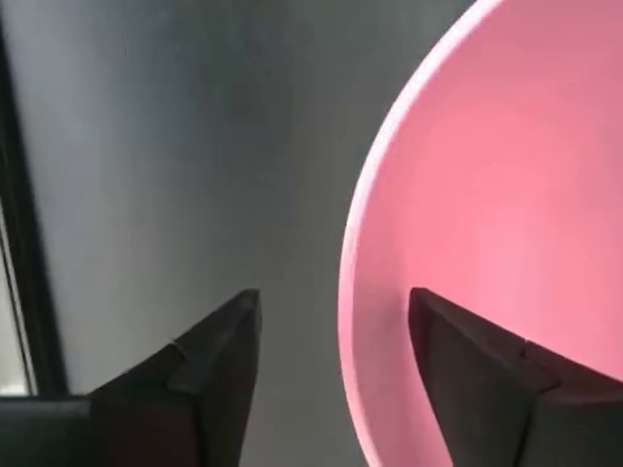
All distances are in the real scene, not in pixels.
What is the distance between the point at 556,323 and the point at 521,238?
3.5 cm

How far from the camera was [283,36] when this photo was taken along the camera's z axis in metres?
0.239

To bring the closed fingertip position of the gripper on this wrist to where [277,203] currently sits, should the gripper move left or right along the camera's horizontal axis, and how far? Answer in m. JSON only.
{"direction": "left", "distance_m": 0.028}

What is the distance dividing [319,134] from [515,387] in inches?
7.61

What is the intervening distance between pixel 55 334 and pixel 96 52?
0.802 ft

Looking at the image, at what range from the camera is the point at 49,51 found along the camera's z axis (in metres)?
0.323

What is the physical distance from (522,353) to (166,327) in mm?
281

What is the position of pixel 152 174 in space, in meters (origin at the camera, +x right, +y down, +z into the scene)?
(-0.113, -0.042, 0.294)

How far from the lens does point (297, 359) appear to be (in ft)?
0.864

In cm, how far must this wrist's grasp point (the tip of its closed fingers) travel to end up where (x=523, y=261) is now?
8.2

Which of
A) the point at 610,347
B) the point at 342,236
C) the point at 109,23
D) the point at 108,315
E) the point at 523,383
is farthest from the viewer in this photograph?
the point at 108,315

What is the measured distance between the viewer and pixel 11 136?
14.17 inches

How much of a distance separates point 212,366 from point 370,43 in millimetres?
201

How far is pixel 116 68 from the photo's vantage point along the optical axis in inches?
11.66

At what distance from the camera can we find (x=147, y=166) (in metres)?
0.296

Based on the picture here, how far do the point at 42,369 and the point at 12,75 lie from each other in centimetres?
26.0

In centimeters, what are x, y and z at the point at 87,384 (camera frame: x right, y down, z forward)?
(-19.6, 13.2, 35.6)

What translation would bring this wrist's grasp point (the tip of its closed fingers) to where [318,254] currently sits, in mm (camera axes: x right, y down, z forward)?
(-3, -8, 138)

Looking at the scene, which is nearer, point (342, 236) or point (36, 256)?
point (342, 236)

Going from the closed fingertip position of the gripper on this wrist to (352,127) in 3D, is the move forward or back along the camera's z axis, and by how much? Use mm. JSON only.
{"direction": "forward", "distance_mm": 120}

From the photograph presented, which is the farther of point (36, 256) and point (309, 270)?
point (36, 256)

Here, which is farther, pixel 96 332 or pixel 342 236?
pixel 96 332

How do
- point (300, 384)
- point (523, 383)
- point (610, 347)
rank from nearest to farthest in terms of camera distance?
point (523, 383) < point (610, 347) < point (300, 384)

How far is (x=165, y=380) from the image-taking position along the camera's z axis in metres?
0.060

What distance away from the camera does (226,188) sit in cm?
26.9

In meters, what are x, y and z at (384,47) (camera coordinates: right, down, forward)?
(0.037, -0.096, 0.217)

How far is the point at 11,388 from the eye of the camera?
384 millimetres
